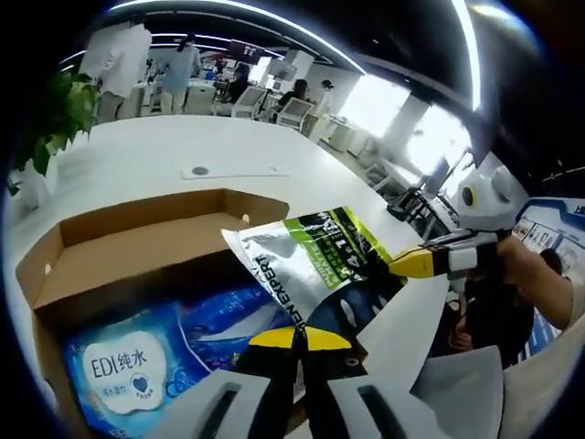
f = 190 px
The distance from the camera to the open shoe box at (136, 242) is 16.5 cm.
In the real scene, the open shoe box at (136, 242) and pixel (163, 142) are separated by 44.1 cm, point to point.
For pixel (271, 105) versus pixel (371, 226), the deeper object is pixel (271, 105).
